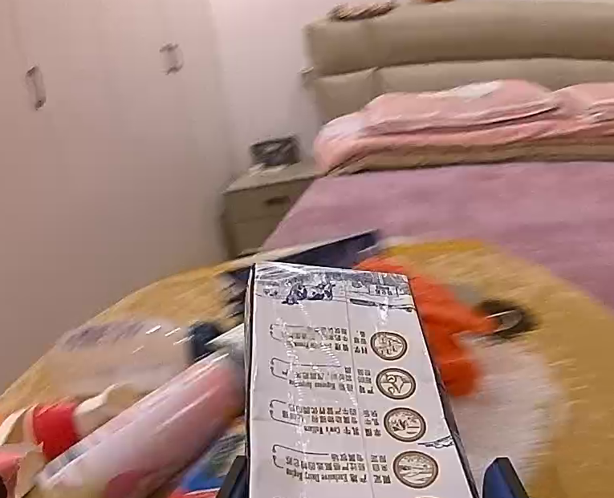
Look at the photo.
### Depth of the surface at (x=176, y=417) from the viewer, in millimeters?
264 mm.

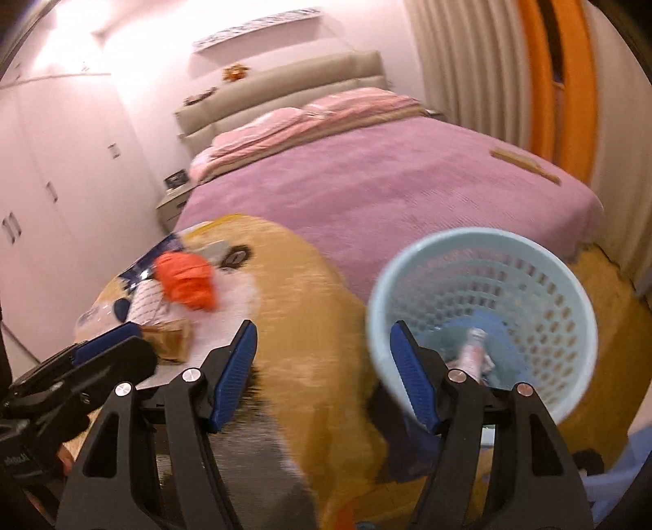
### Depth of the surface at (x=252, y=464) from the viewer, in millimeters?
144 mm.

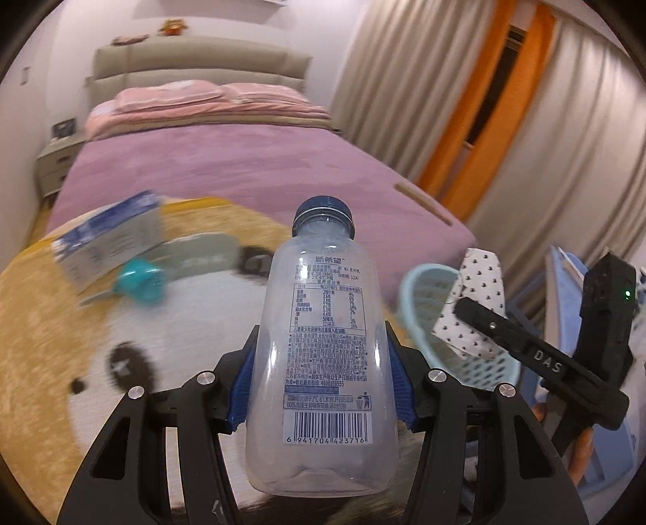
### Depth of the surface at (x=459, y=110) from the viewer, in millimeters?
1410 mm.

